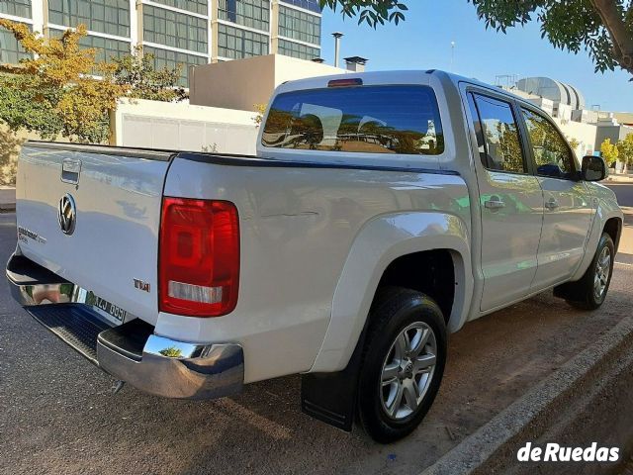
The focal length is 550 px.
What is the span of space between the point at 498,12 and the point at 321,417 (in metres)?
8.86

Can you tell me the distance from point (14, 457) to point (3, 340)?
1659 millimetres

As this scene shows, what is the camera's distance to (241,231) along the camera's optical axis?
2.03m

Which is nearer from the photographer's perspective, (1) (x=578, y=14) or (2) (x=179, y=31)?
(1) (x=578, y=14)

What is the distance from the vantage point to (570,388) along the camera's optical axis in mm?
3363

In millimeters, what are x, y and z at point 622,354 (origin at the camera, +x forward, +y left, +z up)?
(4160, -2335, -894)

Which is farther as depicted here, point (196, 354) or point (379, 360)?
point (379, 360)

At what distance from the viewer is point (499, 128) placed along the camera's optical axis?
3719mm

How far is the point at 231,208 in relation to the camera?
6.55ft

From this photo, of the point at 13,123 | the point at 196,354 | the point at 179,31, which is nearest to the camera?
the point at 196,354

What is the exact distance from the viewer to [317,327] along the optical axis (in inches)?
92.5

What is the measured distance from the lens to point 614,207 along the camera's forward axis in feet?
17.5

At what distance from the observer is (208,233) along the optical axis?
199cm

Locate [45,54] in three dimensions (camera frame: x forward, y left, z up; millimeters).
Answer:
(18469, 9194, 6179)

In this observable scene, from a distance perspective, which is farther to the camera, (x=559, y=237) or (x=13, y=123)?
(x=13, y=123)

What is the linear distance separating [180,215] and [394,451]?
65.3 inches

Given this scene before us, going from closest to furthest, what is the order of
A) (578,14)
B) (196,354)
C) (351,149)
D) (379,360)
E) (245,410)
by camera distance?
(196,354)
(379,360)
(245,410)
(351,149)
(578,14)

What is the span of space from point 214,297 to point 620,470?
2599 mm

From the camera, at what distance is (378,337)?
2590 mm

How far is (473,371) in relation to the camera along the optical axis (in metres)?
3.80

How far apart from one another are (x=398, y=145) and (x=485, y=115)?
24.0 inches

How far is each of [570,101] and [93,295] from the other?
84560 mm

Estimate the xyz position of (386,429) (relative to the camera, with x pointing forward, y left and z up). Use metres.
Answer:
(2.75, -0.35, -0.97)
